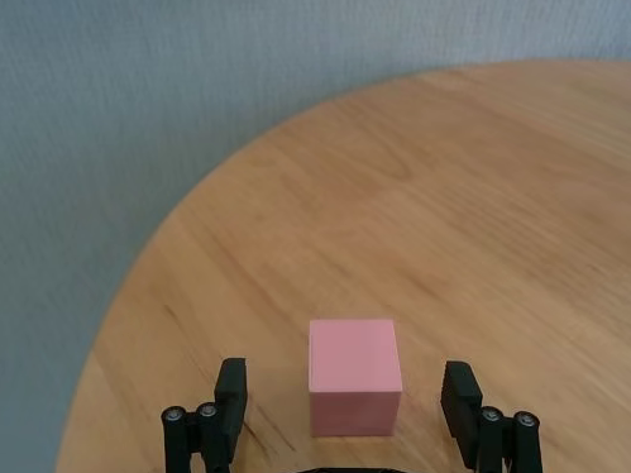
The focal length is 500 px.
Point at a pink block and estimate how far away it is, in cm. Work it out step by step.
Location: (354, 373)
Edges: (354, 321), (356, 436)
Apparent size = sqrt((356 - 354)^2 + (436 - 321)^2) = 115 px
Real size ≈ 4.1 cm
Depth = focal length * real size / apparent size = 500 * 4.1 / 115 = 17.8 cm
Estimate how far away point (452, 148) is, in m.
0.324
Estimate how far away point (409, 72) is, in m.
0.421
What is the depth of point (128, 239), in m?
0.496
